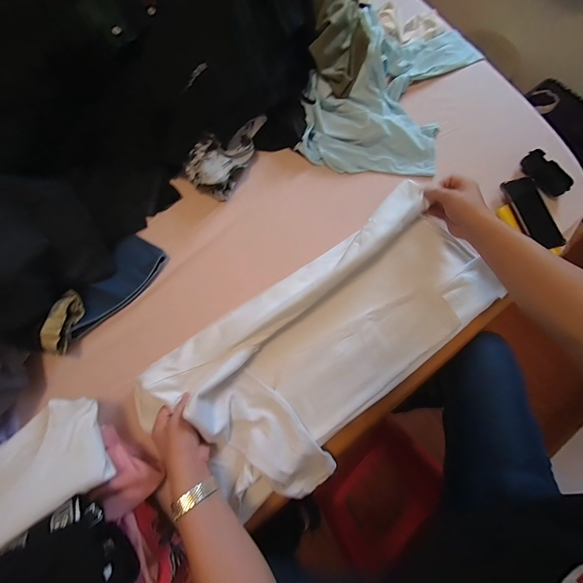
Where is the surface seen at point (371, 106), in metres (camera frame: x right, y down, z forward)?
(0.173, -0.398, 0.599)

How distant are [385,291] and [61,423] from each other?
586 mm

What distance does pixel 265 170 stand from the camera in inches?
23.91

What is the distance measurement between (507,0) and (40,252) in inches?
65.04

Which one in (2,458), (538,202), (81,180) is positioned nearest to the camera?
(2,458)

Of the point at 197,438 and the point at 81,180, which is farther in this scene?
the point at 81,180

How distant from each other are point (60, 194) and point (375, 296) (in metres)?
0.597

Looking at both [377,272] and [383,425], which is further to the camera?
[383,425]

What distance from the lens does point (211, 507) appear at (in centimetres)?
38.7

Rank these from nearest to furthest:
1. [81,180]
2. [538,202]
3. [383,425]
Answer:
1. [81,180]
2. [538,202]
3. [383,425]

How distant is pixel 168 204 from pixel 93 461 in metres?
0.466

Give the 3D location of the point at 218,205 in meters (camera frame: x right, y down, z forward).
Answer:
(-0.153, -0.182, 0.587)

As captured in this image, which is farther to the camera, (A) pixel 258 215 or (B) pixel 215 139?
(A) pixel 258 215

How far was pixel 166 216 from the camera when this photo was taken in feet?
1.911

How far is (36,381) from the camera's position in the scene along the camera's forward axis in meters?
0.515

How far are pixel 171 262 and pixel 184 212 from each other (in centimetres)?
11.0

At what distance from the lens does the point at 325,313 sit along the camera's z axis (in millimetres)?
518

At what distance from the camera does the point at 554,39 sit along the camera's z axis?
3.258 feet

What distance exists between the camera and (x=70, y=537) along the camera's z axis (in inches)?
13.04

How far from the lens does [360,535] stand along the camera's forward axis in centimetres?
70.7

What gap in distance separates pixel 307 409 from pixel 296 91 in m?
0.641

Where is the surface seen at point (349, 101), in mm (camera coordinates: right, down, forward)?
(125, -411, 602)

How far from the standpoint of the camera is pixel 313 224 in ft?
2.083
